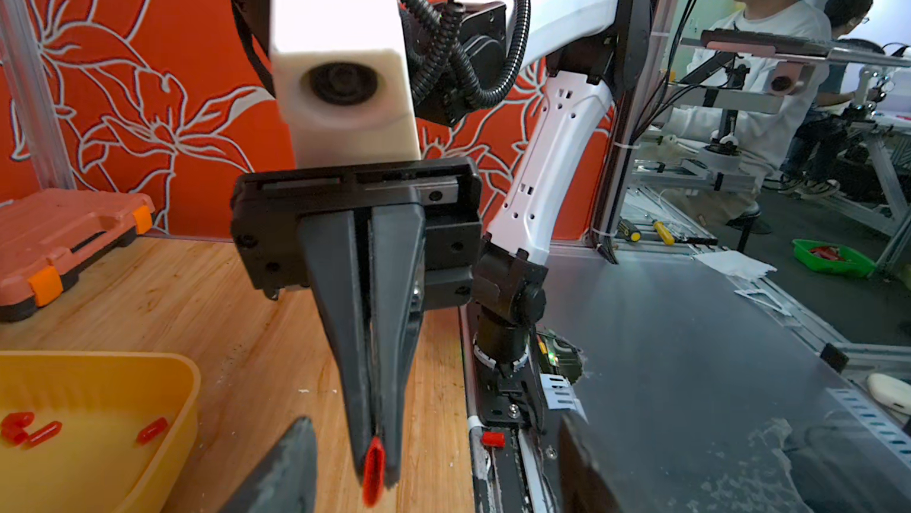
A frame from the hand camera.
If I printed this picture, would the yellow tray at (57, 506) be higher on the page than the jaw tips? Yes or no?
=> no
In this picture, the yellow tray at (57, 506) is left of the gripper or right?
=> left
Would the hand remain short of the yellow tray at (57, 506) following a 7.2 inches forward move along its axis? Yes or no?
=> no
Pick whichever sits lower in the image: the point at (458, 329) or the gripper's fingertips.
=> the gripper's fingertips
